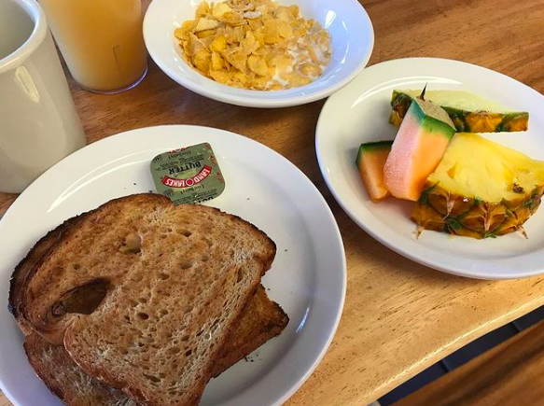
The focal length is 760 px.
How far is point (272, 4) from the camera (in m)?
0.592
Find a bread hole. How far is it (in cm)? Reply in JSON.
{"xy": [81, 299], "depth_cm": 42.1}
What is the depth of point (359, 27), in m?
0.558
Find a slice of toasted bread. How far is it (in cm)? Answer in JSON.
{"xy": [252, 329], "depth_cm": 41.3}
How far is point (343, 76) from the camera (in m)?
0.516
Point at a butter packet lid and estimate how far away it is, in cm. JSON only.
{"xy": [188, 175], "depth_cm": 47.9}
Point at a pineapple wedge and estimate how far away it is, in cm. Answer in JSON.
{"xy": [464, 111], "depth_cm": 48.6}
